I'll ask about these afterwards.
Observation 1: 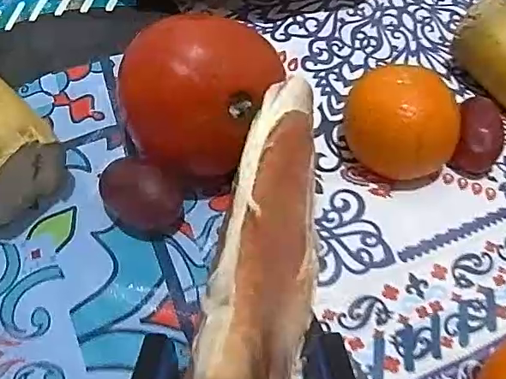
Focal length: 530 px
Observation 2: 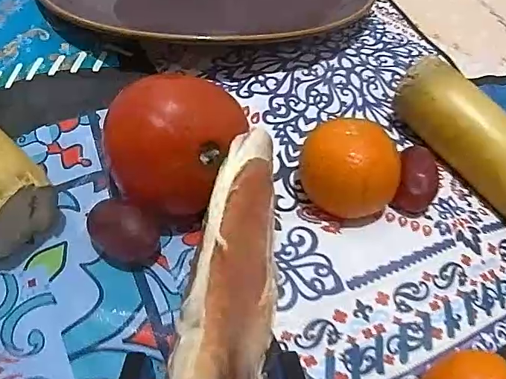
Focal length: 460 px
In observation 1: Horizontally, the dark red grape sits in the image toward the left.
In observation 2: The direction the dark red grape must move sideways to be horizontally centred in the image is right.
